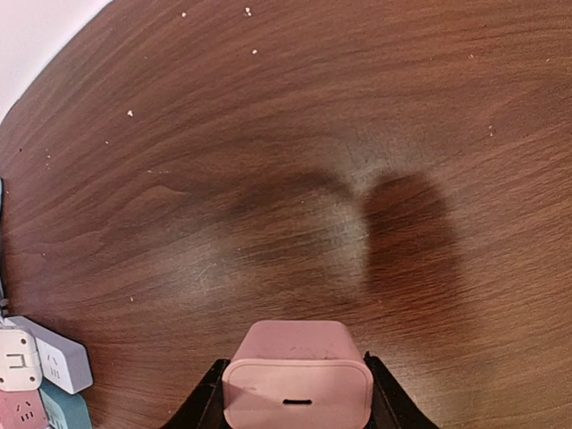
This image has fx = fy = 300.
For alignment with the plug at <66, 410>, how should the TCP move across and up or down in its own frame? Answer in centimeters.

Move 22.1 cm to the left and 16.9 cm down.

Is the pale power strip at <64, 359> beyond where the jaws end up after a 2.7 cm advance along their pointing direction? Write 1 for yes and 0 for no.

1

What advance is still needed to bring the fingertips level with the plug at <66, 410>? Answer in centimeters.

Something like 3.8 cm.

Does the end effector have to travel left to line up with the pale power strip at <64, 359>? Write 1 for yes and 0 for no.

1

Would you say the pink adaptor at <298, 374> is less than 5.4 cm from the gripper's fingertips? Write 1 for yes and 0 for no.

1

